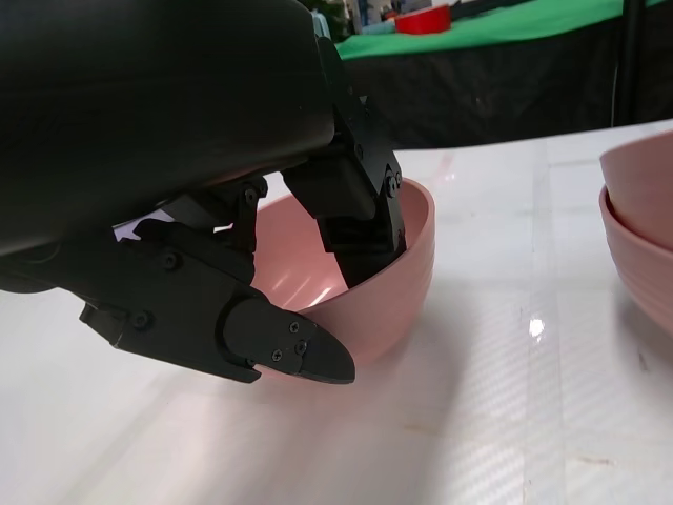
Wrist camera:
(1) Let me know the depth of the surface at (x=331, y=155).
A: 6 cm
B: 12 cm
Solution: B
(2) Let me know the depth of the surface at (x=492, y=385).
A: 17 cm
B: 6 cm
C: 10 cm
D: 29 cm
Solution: A
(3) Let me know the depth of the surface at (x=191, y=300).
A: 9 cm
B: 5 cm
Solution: A
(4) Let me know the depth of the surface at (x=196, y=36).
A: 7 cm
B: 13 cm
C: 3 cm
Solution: A
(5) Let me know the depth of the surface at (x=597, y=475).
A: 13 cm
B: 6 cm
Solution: A
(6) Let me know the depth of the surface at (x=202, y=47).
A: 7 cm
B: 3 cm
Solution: A
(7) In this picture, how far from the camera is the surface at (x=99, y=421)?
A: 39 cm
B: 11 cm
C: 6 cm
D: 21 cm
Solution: D
